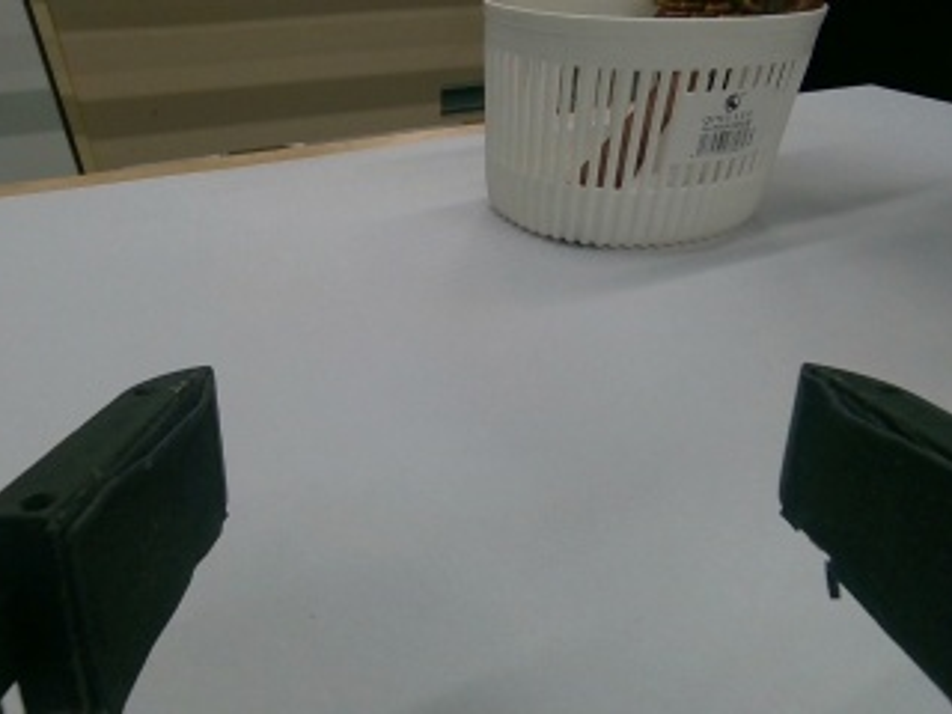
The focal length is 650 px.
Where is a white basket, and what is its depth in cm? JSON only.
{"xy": [638, 99], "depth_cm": 26.6}
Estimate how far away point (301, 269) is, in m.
0.297
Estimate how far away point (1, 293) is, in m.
0.280
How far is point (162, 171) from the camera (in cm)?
45.2
